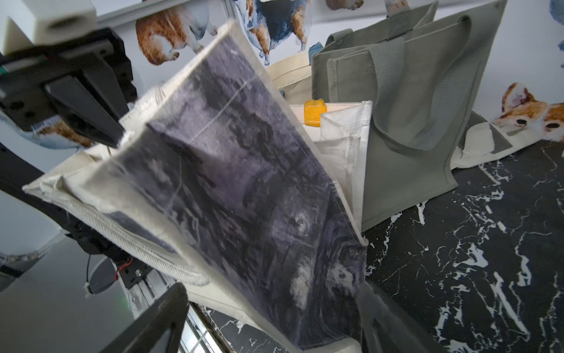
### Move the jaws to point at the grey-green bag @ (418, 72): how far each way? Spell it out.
right: twenty centimetres and up: nine centimetres

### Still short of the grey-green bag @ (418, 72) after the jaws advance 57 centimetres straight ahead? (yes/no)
no

